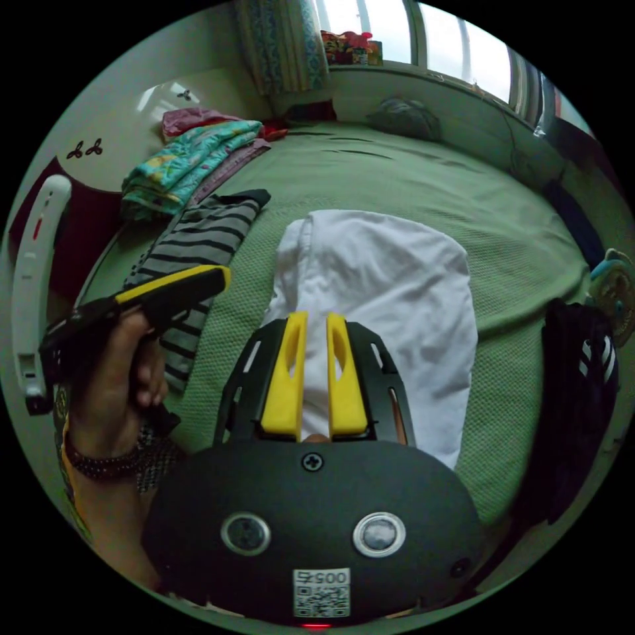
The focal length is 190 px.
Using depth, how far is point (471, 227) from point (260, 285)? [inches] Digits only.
18.9
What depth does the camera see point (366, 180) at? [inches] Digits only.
16.1
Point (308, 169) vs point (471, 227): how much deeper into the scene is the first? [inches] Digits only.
6.3
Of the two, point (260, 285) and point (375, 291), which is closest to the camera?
point (375, 291)
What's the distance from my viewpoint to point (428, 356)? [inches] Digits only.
8.4
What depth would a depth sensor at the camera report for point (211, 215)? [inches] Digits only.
12.7
